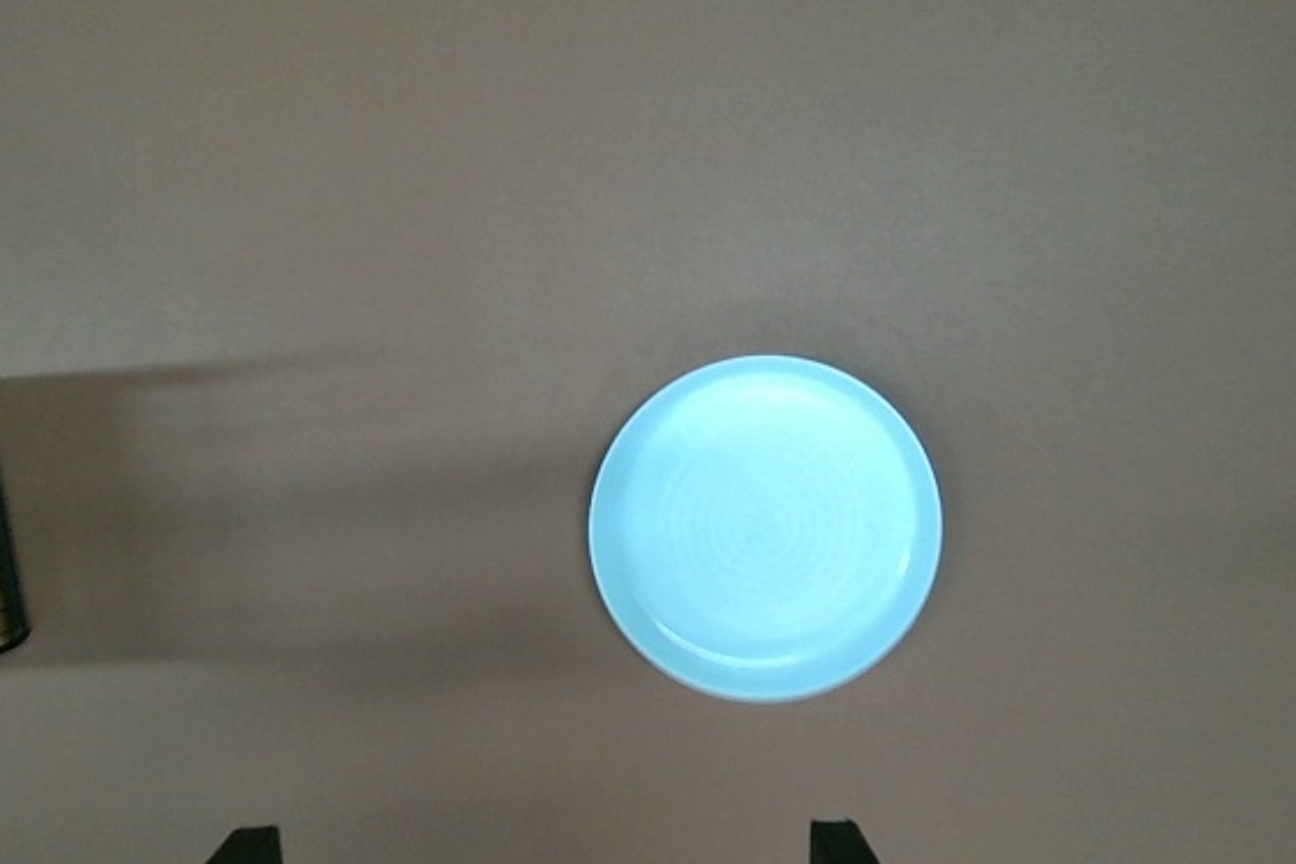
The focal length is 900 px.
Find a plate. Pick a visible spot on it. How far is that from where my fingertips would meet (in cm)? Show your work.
Where the fingertips would meet: pixel (547, 839), depth: about 16.4 cm
Plate: pixel (768, 527), depth: about 48.9 cm
Forward = object depth - fingertip depth = 48.9 - 16.4 = 32.5 cm
Right of the fingertips: about 9.9 cm
Down from the fingertips: about -5.2 cm
Straight-line distance = sqrt(forward^2 + right^2 + down^2) = sqrt(32.5^2 + 9.9^2 + (-5.2)^2) = 34.4 cm
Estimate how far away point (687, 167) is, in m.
0.466
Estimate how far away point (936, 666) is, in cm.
49.5
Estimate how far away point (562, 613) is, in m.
0.508
